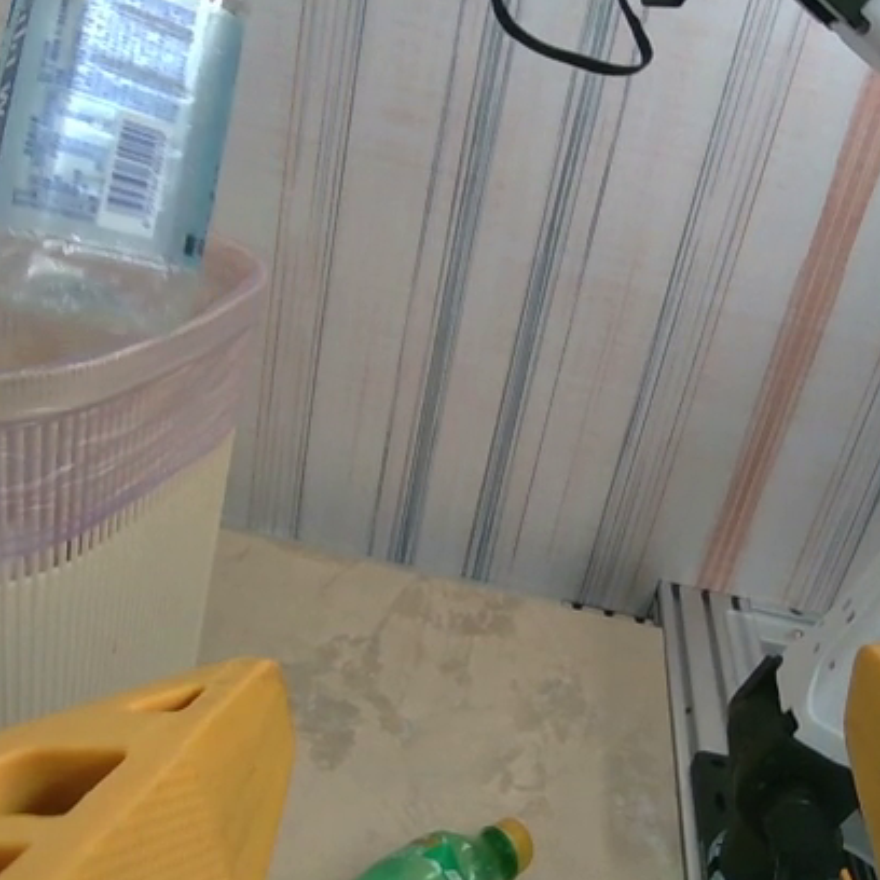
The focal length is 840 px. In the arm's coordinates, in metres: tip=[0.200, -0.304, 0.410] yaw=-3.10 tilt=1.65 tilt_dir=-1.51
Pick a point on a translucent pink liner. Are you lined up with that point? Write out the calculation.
Translucent pink liner: at (67, 430)
Where the gripper would land if it went straight down: below the image
Gap right in the image ≈ -0.180 m
Gap up in the image ≈ 0.230 m
Image right, in the arm's axes = (cos(yaw), sin(yaw)) = (cos(-3.10), sin(-3.10)) = (-0.999, -0.042)
Image up, in the arm's axes = (-sin(yaw), cos(yaw)) = (0.042, -0.999)
Move = gap right × image right + gap up × image up = -0.180 × (-0.999, -0.042) + 0.230 × (0.042, -0.999) = (0.189, -0.222) m
Target = tip + move = (0.200, -0.304) + (0.189, -0.222) = (0.389, -0.526) m
Length of the move = √(0.189² + (-0.222)²) = 0.292 m
Lined up (within 0.02 m)? 0.292 ≥ 0.02, so no
